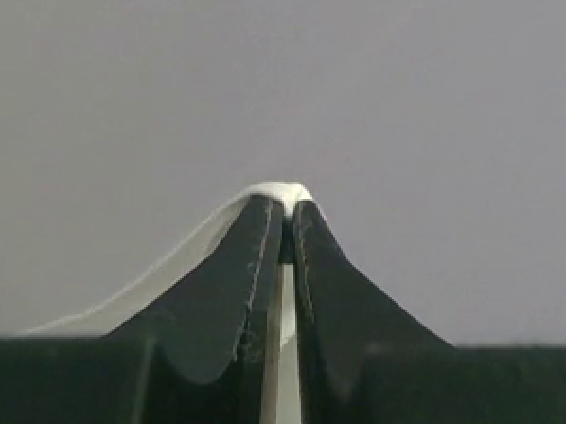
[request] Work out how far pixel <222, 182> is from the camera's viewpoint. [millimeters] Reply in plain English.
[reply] Pixel <222, 182> appears at a camera distance of 582 mm.
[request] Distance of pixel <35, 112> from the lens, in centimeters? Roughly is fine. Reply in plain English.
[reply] Looking through the camera, pixel <35, 112> is about 57 cm away.
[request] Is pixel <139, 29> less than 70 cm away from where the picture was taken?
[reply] yes
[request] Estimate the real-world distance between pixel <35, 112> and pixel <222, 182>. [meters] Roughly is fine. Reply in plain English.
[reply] As the crow flies, pixel <35, 112> to pixel <222, 182> is 0.16 m.
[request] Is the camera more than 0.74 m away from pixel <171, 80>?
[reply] no
